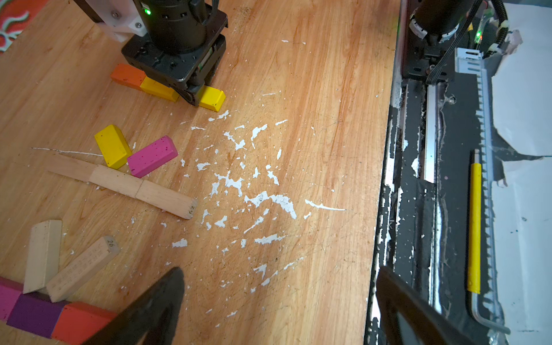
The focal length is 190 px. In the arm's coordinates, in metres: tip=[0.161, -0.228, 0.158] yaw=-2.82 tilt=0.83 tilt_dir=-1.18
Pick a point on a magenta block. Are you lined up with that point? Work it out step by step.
Magenta block: pixel (152, 155)
Spot straight below the gripper: (288, 257)
Offset right in the image ~ -0.185 m
Offset up in the image ~ 0.122 m
Image right, in the arm's axes = (cos(yaw), sin(yaw)) = (cos(-2.82), sin(-2.82)) = (-0.949, -0.316)
Image up, in the arm's axes = (-sin(yaw), cos(yaw)) = (0.316, -0.949)
Move = offset right * image right + offset up * image up = -0.185 * (-0.949, -0.316) + 0.122 * (0.316, -0.949) = (0.214, -0.057) m
Target = tip + move = (0.161, -0.228) + (0.214, -0.057) = (0.375, -0.285) m
Distance to move = sqrt(0.214**2 + (-0.057)**2) = 0.221 m
Lined up (within 0.02 m)? 0.221 >= 0.02, so no
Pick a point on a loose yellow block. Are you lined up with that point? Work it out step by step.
Loose yellow block: pixel (112, 145)
Spot straight below the gripper: (288, 257)
Offset right in the image ~ -0.249 m
Offset up in the image ~ 0.138 m
Image right, in the arm's axes = (cos(yaw), sin(yaw)) = (cos(-2.82), sin(-2.82)) = (-0.949, -0.316)
Image up, in the arm's axes = (-sin(yaw), cos(yaw)) = (0.316, -0.949)
Move = offset right * image right + offset up * image up = -0.249 * (-0.949, -0.316) + 0.138 * (0.316, -0.949) = (0.280, -0.052) m
Target = tip + move = (0.161, -0.228) + (0.280, -0.052) = (0.441, -0.280) m
Distance to move = sqrt(0.280**2 + (-0.052)**2) = 0.285 m
Lined up (within 0.02 m)? 0.285 >= 0.02, so no
